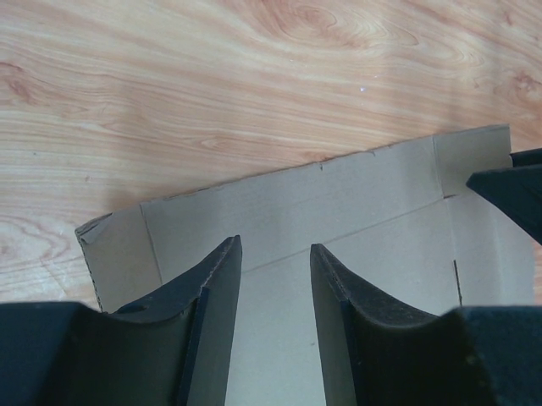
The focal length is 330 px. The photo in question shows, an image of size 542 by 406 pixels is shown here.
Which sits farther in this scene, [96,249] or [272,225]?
[272,225]

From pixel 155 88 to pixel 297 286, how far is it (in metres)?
0.159

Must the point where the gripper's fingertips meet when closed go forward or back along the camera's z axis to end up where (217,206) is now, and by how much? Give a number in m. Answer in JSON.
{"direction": "forward", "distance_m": 0.060}

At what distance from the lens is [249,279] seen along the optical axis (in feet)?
0.722

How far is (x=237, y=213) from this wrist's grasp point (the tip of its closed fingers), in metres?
0.071

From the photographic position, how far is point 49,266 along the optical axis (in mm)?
171

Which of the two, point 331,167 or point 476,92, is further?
point 476,92

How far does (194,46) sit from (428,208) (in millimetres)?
232

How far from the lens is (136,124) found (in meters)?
0.189

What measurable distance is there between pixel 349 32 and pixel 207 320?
25.0 cm

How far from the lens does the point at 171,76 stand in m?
0.197

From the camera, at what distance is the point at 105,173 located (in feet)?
0.597

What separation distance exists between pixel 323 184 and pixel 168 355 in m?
0.201

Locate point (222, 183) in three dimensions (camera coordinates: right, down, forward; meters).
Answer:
(-0.035, -0.014, 0.213)

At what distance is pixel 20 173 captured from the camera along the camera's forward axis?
16.5 cm

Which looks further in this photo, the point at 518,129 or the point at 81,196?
the point at 518,129

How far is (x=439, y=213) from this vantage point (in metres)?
0.303

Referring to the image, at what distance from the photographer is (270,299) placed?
8.93 inches

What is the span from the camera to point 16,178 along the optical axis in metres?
0.164

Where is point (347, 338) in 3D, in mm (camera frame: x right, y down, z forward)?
(15, 28, 68)

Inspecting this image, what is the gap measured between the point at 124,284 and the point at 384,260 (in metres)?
0.195

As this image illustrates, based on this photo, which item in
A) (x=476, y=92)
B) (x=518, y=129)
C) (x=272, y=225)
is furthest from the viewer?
(x=518, y=129)

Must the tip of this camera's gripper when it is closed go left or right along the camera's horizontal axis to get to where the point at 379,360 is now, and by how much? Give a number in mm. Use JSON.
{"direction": "right", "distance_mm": 18}

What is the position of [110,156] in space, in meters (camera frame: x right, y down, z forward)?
(-0.092, -0.028, 0.183)

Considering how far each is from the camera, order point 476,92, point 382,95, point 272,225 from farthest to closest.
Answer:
point 476,92 > point 382,95 > point 272,225

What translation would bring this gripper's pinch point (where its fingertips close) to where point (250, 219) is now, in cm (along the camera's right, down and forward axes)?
(-1.6, -1.0, 6.9)

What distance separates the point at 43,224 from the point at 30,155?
0.118ft
